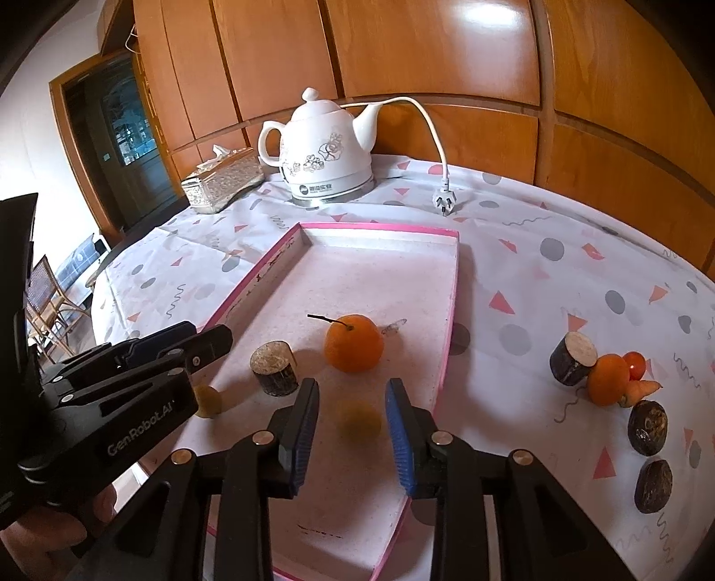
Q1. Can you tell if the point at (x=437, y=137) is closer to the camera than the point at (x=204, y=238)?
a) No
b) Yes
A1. b)

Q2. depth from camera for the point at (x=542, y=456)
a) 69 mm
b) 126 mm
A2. b)

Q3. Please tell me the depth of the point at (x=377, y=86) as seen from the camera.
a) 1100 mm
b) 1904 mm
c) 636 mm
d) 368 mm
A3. d)

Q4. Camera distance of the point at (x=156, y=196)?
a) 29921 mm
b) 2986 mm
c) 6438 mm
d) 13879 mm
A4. b)

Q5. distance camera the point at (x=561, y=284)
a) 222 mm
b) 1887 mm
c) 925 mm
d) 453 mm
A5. a)

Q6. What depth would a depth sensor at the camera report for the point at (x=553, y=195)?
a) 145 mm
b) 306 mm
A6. b)

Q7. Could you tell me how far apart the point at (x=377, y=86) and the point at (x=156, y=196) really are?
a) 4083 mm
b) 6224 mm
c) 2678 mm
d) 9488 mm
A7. a)

